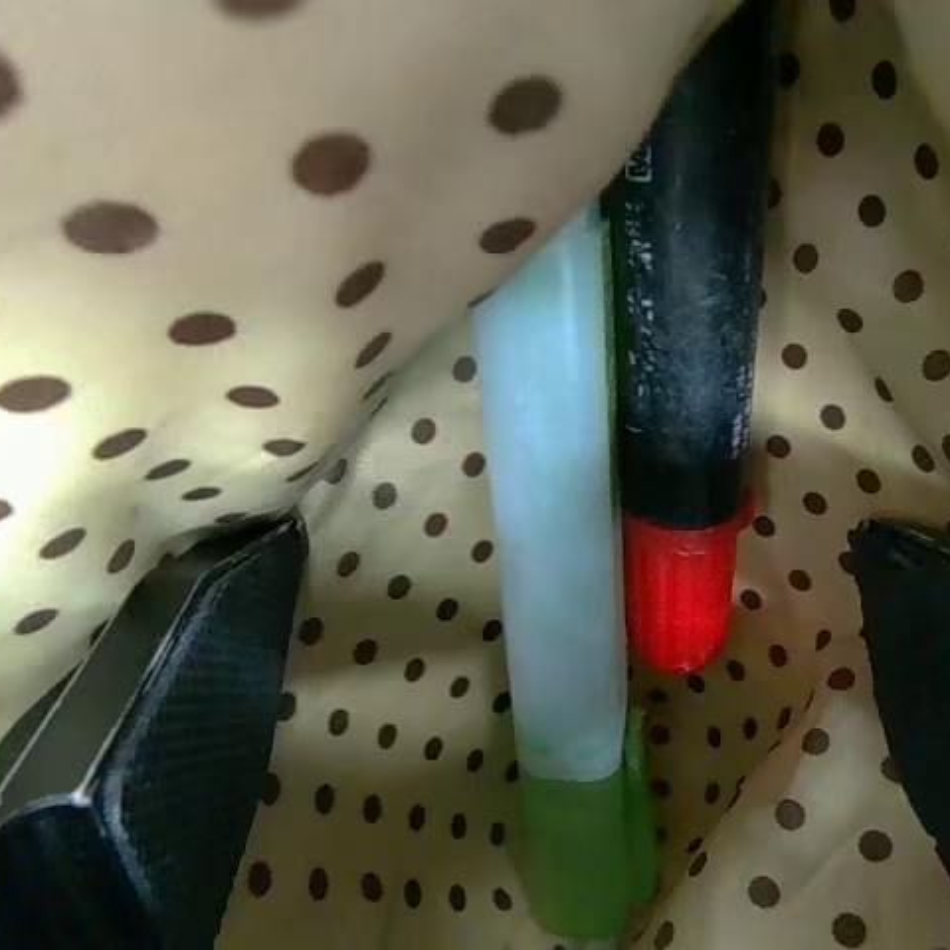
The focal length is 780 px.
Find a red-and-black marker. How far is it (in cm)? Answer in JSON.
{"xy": [687, 196], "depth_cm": 7.9}
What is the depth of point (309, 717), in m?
0.107
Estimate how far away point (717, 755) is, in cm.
11.5
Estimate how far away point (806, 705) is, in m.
0.108
